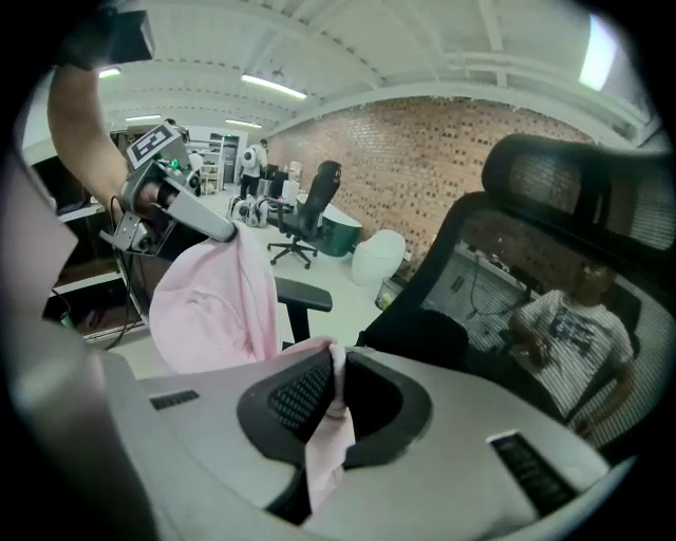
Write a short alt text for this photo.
A hand-held gripper lifts a piece of pink fabric in a busy workspace with office chairs and several people.
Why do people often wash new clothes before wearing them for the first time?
Washing them removes loose dye, dust and leftover chemicals from manufacturing.
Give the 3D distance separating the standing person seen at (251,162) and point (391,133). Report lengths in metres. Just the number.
2.88
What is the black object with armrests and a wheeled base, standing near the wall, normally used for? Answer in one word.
Sitting
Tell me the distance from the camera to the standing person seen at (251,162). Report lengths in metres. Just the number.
2.84
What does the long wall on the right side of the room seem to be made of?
It seems to be made of brick.
